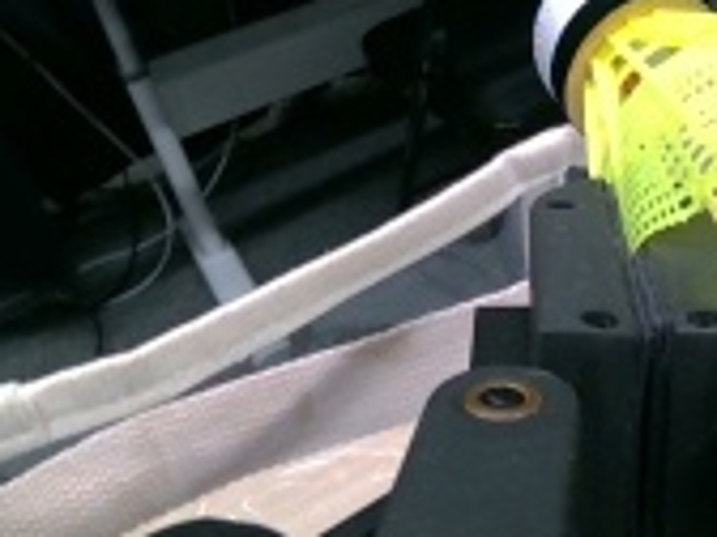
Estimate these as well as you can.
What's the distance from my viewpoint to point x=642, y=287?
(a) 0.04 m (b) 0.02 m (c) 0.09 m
(c) 0.09 m
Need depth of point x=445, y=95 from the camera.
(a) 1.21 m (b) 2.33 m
(a) 1.21 m
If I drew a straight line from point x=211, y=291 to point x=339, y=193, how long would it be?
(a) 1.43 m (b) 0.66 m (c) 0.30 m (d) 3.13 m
(c) 0.30 m
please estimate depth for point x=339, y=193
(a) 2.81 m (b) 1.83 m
(b) 1.83 m
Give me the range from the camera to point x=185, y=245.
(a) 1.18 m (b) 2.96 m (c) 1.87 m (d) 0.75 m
(c) 1.87 m
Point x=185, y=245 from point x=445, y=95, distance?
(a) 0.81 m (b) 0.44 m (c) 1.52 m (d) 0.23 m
(a) 0.81 m
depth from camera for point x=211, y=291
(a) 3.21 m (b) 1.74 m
(b) 1.74 m
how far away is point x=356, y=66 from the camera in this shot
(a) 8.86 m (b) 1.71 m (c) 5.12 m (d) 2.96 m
(b) 1.71 m
